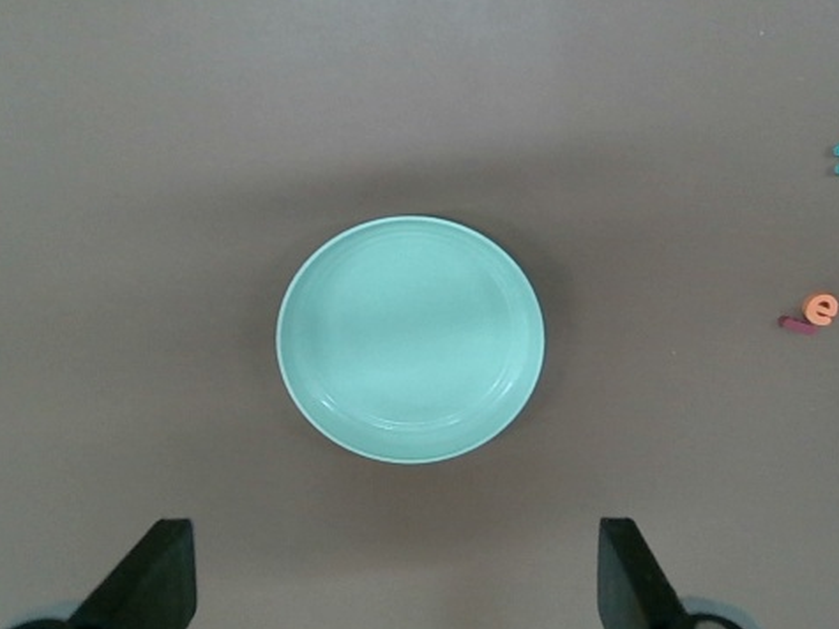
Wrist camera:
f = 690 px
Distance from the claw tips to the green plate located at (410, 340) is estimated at 36.1 cm.
